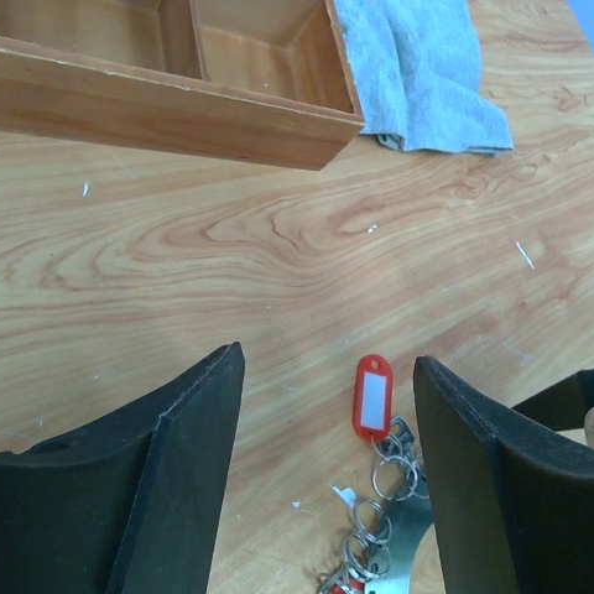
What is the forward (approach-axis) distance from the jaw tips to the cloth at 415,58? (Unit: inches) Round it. 11 in
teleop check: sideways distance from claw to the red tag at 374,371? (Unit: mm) right: 25 mm
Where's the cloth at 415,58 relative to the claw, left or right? right
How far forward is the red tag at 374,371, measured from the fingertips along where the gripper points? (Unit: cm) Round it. 6 cm
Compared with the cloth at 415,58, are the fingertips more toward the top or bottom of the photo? bottom
